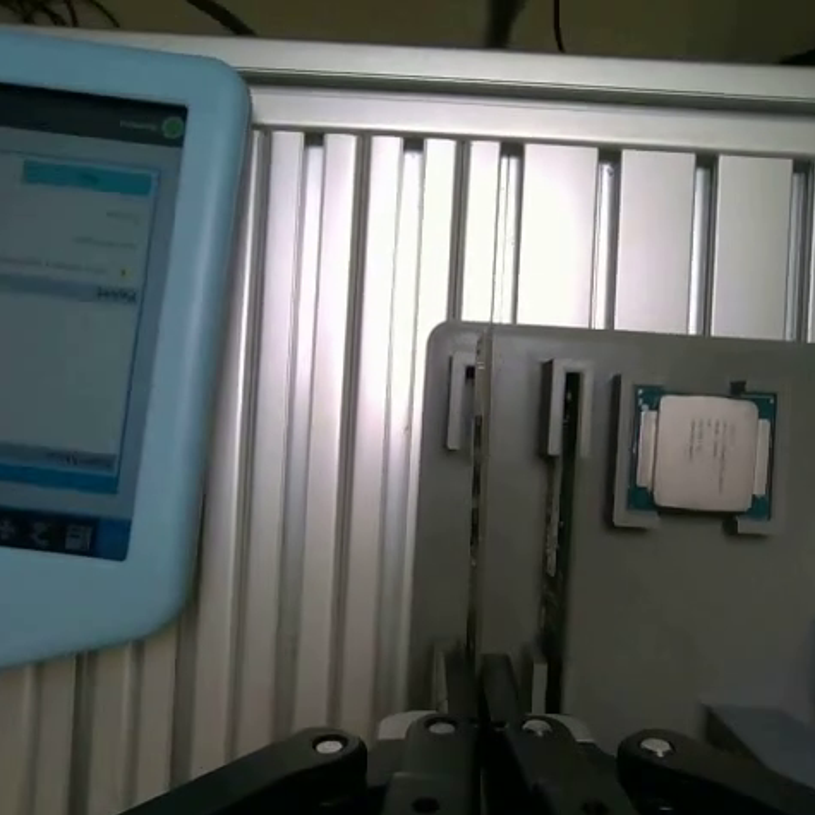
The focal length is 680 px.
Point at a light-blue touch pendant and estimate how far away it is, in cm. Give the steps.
Position in the image: (30, 325)
Edges: (61, 38), (61, 654)
Span in the image = 654 - 38 = 616 px
Physical span ~ 21.8 cm
Depth = focal length * physical span / span in the image = 680 * 21.8 / 616 = 24.1 cm
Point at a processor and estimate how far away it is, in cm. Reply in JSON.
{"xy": [702, 452], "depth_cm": 24.9}
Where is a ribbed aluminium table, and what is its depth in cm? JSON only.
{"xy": [354, 431], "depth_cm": 27.2}
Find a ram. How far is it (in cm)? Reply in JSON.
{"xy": [476, 515], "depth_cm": 26.0}
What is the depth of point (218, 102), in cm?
24.1
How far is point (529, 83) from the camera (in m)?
0.272
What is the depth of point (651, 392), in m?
0.252
